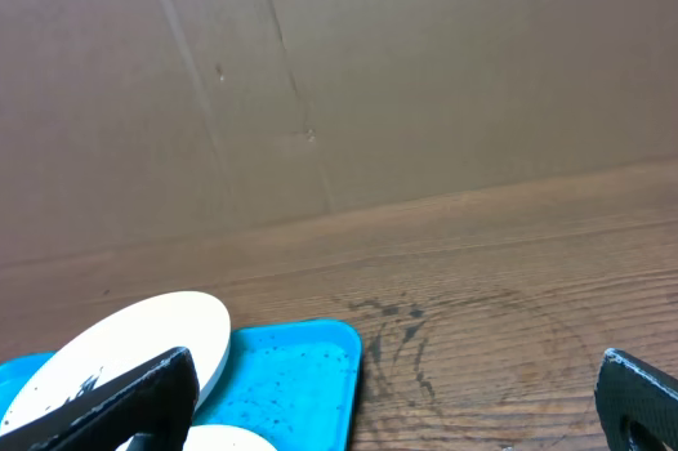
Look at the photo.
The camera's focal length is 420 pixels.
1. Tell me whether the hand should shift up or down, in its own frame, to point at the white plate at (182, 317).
In the gripper's frame, pointing straight at the white plate at (182, 317) requires the gripper to move down.
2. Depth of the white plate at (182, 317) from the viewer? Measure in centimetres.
In camera coordinates, the white plate at (182, 317) has a depth of 41.9cm.
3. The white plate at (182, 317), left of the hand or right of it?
The lateral correction needed for the white plate at (182, 317) is to the left.
